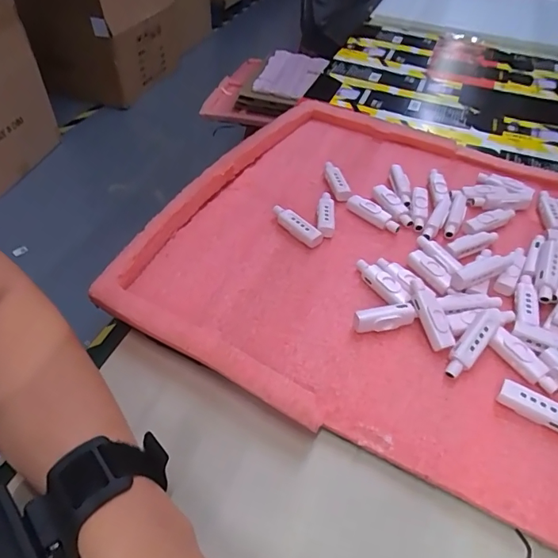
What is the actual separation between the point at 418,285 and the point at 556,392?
11.6 cm

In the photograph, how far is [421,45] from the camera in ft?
2.614

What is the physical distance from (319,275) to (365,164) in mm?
223

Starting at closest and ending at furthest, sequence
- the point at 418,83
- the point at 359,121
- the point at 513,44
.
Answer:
1. the point at 359,121
2. the point at 418,83
3. the point at 513,44

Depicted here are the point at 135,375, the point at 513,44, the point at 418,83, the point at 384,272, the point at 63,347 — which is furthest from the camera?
the point at 513,44

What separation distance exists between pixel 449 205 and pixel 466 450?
0.237 metres

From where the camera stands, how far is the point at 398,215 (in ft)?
1.413

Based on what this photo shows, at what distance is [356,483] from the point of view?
28.0 cm

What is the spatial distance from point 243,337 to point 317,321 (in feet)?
0.191

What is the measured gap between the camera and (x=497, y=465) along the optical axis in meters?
0.277

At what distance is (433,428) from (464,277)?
122mm

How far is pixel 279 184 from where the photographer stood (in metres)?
0.468

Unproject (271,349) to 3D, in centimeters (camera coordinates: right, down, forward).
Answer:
(-0.5, 5.0, 32.5)

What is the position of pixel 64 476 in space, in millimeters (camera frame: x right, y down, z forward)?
(-107, 98, 226)

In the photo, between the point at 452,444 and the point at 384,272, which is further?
the point at 384,272

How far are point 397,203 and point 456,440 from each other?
22.9 cm

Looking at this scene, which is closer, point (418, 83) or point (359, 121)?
point (359, 121)

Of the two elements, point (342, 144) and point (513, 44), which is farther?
point (513, 44)

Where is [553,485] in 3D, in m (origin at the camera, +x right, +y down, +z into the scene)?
(0.164, 0.123, 0.270)

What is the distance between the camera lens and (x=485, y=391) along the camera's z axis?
0.315 metres

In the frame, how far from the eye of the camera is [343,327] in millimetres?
342

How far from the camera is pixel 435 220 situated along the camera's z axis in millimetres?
420

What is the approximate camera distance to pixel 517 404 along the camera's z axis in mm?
298
